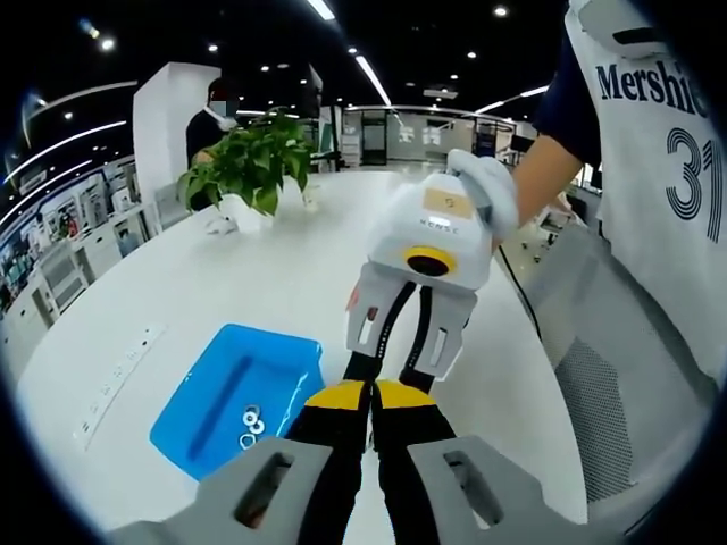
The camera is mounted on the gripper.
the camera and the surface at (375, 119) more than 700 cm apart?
no

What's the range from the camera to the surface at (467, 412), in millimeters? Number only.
200

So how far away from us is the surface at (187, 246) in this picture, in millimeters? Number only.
572

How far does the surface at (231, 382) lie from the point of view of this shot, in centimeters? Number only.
22.4

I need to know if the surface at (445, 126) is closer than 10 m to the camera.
yes

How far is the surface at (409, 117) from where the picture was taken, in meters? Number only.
5.283

